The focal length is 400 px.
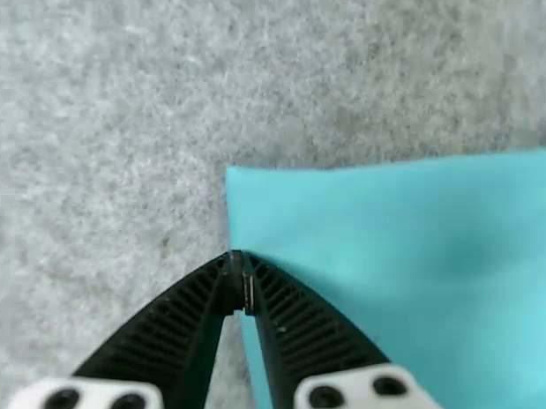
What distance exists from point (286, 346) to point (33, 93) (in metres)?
0.102

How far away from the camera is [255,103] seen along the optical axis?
0.410 ft

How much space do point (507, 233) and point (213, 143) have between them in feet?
0.331

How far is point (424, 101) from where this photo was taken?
0.132m

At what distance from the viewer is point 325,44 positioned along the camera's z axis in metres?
0.124

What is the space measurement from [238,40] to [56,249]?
88 millimetres

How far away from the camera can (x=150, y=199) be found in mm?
128

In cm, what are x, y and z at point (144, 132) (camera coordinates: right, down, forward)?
(-4.0, -2.2, 12.3)

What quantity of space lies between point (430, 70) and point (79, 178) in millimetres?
116

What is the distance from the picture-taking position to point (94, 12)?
11.4cm

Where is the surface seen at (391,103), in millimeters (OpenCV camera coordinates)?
(38, -33, 131)

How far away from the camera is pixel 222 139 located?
12.6cm

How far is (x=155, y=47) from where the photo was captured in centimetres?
11.7

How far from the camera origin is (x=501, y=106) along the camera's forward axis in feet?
0.444

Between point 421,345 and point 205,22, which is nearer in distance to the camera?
point 205,22

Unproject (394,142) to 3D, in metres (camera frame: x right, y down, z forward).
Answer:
(0.040, -0.021, 0.134)

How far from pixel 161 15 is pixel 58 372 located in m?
0.122

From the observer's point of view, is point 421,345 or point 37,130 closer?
point 37,130

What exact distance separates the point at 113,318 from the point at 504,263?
0.133 metres

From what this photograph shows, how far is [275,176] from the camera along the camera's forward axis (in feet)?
0.417
